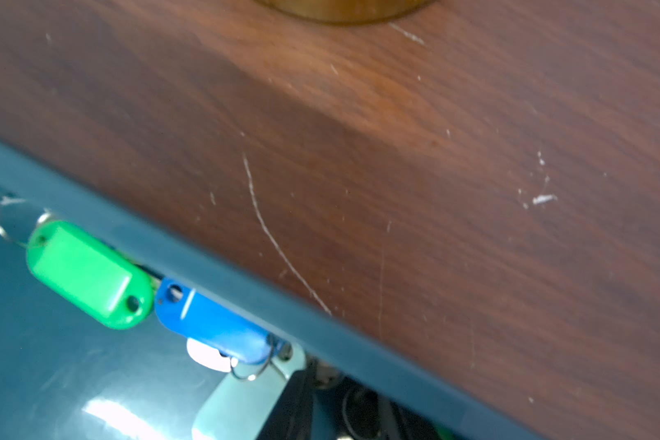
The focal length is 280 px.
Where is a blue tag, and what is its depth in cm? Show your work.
Pixel: (191, 315)
Opposite edges: (155, 297), (270, 349)
Size in the image = √((270 - 155)² + (349 - 297)²) = 126 px
Actual size ≈ 4.7 cm
Distance = focal length · actual size / size in the image = 280 · 4.7 / 126 = 10.4 cm
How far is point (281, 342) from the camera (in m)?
0.11
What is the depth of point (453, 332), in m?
0.12
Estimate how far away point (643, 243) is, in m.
0.13
